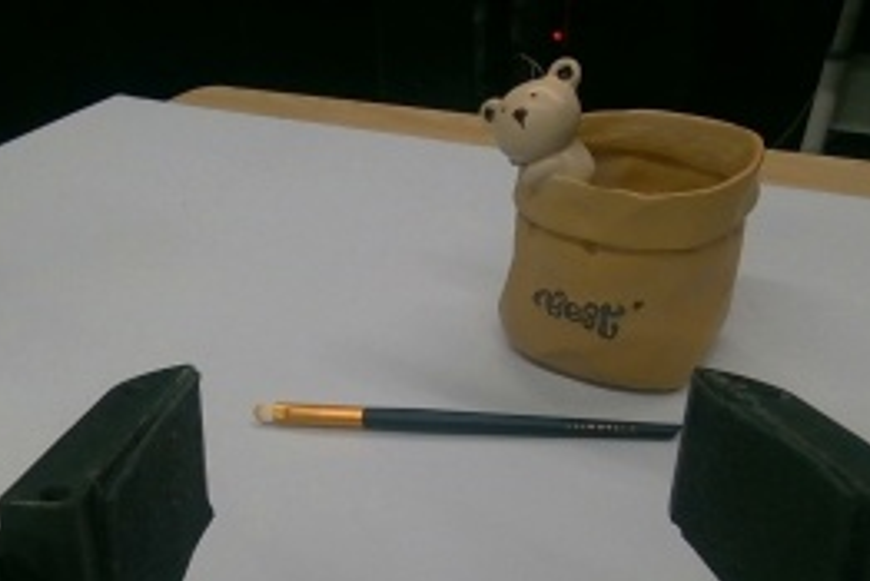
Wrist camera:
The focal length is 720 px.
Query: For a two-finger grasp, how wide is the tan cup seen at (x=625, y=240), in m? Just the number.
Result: 0.073
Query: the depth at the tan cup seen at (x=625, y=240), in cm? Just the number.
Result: 22.3
